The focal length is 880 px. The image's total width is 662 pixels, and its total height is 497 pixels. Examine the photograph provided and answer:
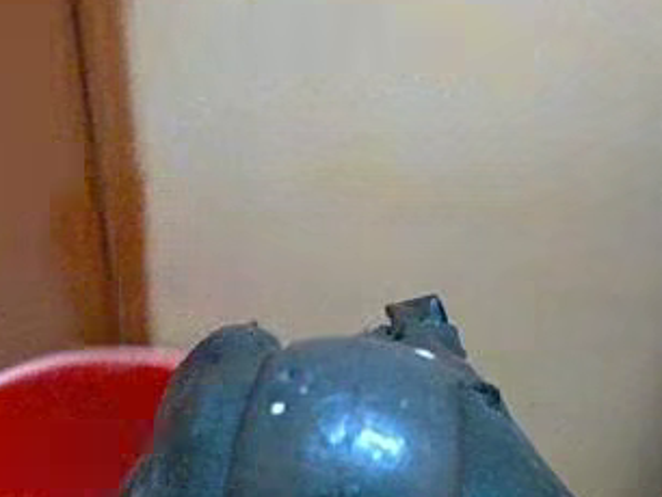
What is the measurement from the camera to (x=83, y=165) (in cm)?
66.9

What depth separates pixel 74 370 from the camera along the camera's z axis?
2.381 ft

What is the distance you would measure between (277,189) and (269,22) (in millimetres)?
130

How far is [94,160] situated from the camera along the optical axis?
0.666 m

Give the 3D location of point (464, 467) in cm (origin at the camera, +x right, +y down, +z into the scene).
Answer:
(1.0, 1.6, 6.4)

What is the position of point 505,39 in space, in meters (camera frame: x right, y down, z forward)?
(0.111, -0.134, 0.584)

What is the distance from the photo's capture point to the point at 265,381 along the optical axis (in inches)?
2.54

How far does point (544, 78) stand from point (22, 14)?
1.161 feet

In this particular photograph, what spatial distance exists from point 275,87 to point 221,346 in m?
0.547

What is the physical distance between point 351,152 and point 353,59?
0.231ft

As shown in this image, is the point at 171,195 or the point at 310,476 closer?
the point at 310,476

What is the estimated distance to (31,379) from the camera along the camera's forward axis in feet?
2.339

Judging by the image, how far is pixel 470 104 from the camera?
61.1 centimetres

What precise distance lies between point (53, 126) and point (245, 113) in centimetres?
14.8

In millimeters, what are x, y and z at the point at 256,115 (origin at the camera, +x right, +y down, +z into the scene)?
(-53, -94, 628)

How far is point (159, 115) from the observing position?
63.6 cm

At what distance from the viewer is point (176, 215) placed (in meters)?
0.688

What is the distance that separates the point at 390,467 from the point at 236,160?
605mm

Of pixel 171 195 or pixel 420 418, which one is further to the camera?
pixel 171 195

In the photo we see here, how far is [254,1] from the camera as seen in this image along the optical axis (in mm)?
579
